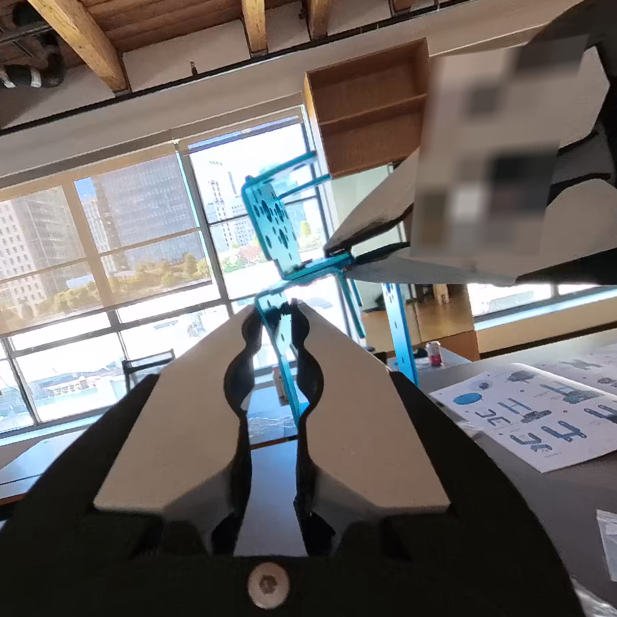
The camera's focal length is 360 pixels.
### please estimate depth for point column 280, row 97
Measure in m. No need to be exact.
3.27 m.

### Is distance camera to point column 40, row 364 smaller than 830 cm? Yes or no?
Yes.

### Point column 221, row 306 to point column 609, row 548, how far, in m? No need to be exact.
3.63 m.

